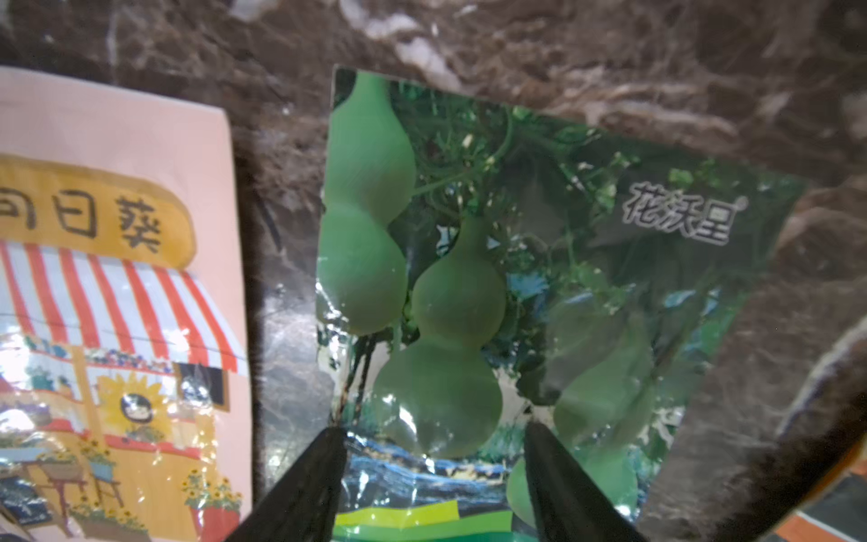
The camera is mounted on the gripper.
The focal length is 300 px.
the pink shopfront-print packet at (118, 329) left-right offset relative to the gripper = Left by 9.8 centimetres.
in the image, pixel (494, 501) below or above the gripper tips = Below.
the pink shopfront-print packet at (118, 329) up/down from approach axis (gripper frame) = Up by 3.1 centimetres.
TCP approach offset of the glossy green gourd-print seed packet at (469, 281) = 1.0 centimetres.
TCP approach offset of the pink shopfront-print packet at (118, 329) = 1.2 centimetres.
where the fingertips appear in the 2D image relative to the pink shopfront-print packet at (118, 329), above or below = Below.
